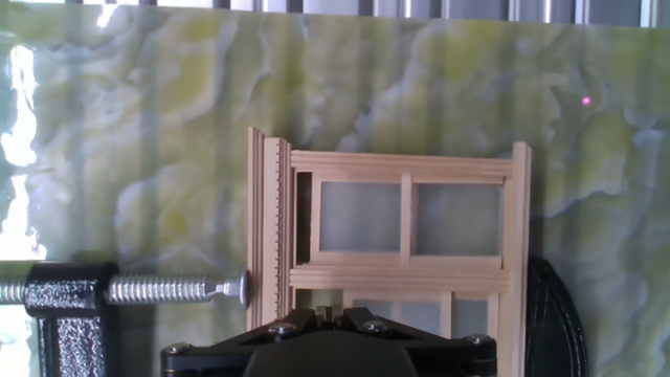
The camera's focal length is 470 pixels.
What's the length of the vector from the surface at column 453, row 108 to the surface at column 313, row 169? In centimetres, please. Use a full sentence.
The 3D distance between the surface at column 453, row 108 and the surface at column 313, row 169 comes to 8.6 centimetres.
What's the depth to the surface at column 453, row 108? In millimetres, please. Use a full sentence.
The camera sees the surface at column 453, row 108 at a depth of 266 millimetres.
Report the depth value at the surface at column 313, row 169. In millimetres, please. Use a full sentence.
The distance from the camera to the surface at column 313, row 169 is 252 millimetres.
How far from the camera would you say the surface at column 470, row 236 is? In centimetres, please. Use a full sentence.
The depth of the surface at column 470, row 236 is 26.8 centimetres.
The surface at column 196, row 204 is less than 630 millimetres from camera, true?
yes
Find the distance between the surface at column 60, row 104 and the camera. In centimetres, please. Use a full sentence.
Relative to the camera, the surface at column 60, row 104 sits at a depth of 25.7 centimetres.
